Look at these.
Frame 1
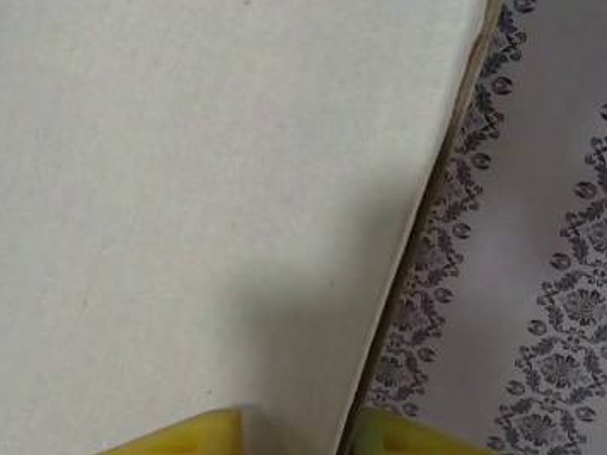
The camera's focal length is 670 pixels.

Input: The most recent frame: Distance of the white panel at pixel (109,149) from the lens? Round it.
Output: Approximately 11 centimeters.
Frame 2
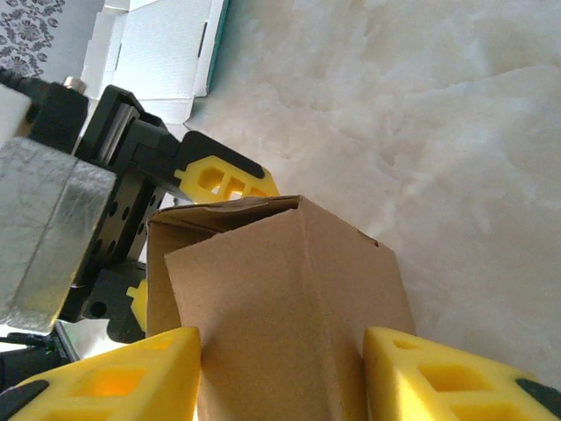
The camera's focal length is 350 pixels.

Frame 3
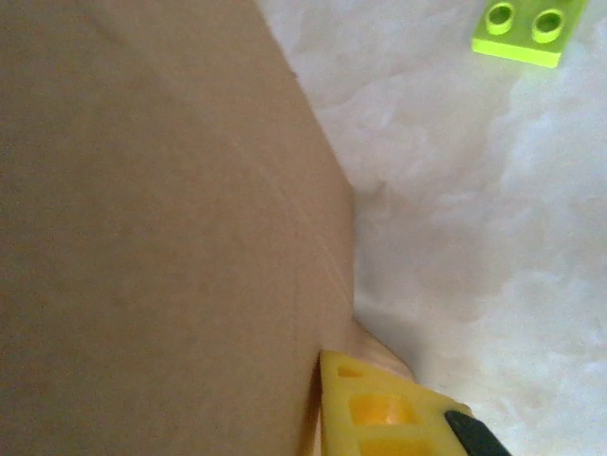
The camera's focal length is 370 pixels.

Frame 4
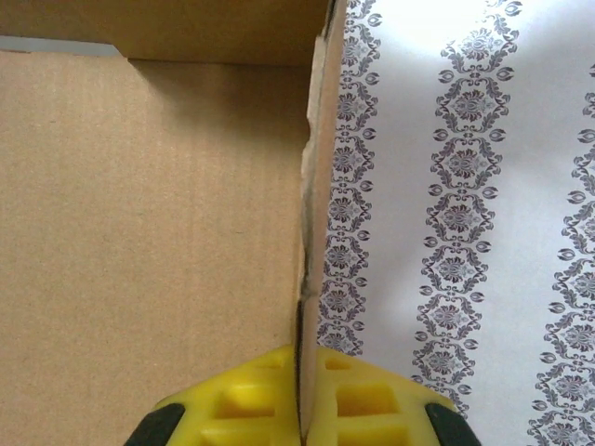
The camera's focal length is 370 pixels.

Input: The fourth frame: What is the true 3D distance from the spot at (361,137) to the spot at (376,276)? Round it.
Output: Approximately 17 centimeters.
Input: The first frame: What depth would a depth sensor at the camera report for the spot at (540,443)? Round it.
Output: Approximately 58 centimeters.
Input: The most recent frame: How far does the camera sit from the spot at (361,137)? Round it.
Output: Approximately 42 centimeters.
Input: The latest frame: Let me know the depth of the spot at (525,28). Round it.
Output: Approximately 35 centimeters.
